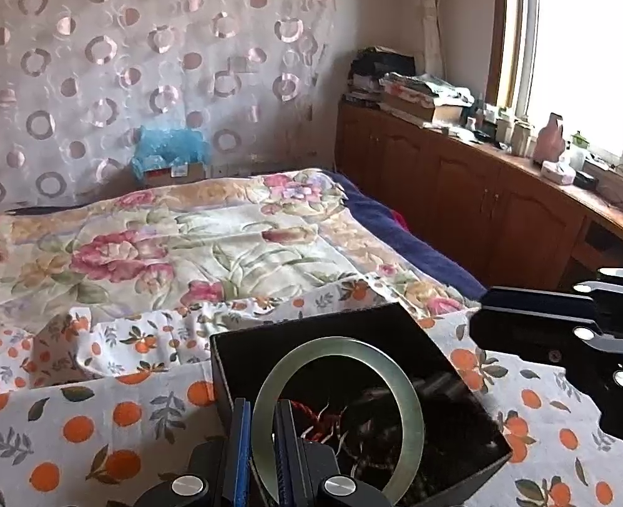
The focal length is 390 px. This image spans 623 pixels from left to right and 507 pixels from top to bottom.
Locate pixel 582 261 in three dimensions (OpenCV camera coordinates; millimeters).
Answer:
(928, -16, 1074)

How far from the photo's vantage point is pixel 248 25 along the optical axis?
170.4 cm

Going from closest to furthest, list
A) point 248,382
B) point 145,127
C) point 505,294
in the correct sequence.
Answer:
point 505,294, point 248,382, point 145,127

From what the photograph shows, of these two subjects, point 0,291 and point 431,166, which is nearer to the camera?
point 0,291

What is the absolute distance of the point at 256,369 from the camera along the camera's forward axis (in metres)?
0.218

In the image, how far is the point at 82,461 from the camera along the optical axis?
0.173 metres

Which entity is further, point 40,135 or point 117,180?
point 117,180

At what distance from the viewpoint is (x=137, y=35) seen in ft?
4.892

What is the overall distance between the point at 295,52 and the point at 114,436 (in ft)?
6.752

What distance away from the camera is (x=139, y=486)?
0.554 feet

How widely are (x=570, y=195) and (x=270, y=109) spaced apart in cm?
149.8

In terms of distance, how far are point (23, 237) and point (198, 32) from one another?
50.97 inches

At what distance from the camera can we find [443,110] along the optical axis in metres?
1.620

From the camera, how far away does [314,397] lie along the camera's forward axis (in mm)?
219

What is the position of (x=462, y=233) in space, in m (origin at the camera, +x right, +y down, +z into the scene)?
(0.647, -0.102, 1.563)

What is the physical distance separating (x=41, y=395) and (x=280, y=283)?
2.155 ft

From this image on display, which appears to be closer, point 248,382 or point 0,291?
point 248,382

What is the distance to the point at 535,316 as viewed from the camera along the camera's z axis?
127mm

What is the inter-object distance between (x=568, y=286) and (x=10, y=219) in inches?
76.83

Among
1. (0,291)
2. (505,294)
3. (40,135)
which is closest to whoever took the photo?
(505,294)

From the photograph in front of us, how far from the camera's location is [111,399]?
216 millimetres

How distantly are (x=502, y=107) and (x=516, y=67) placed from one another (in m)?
0.253

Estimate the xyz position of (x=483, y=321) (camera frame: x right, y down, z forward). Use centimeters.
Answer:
(6.9, 2.4, 14.1)
